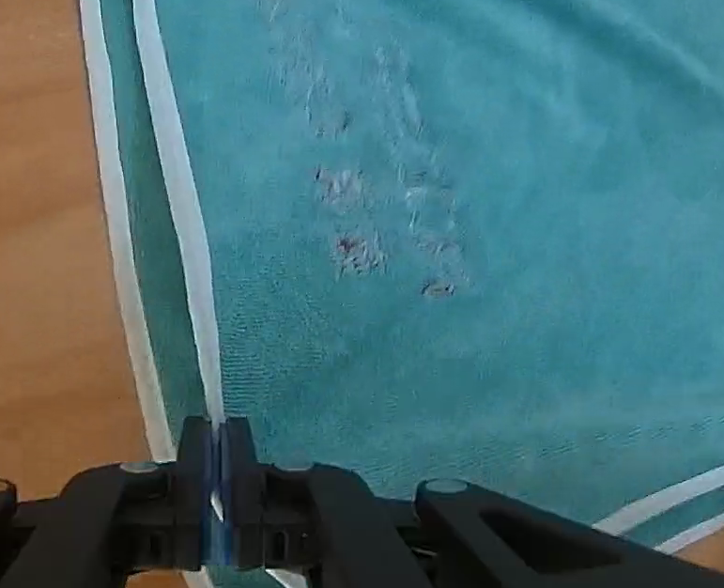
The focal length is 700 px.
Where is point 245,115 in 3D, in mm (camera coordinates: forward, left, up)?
(200, 33, 53)

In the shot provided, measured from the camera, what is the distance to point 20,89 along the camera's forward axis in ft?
0.593

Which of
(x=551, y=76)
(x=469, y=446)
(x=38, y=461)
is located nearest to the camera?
(x=38, y=461)

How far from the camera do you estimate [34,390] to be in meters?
0.164

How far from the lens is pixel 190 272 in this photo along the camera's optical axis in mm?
183

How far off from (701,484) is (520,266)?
0.105 metres

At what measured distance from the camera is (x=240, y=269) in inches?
7.47

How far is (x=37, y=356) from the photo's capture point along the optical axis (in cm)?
16.6

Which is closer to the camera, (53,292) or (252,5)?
(53,292)

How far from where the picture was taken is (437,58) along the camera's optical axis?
22.9 centimetres

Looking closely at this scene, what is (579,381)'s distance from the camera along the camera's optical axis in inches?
8.58

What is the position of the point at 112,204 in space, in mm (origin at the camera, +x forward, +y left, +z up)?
(182, 68, 25)

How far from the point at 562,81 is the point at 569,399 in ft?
0.376

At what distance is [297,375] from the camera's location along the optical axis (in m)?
0.188

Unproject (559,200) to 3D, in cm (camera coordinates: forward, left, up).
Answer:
(23.2, -6.8, 3.1)

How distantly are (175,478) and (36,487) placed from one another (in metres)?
0.079

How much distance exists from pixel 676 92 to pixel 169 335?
22.4 centimetres

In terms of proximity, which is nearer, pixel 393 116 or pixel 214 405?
pixel 214 405

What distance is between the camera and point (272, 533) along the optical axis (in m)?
0.100

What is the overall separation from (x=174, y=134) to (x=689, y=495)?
8.17 inches

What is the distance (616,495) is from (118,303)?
16.5 centimetres

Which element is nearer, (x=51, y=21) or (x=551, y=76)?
(x=51, y=21)

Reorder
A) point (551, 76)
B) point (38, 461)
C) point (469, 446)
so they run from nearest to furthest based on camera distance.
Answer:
point (38, 461)
point (469, 446)
point (551, 76)
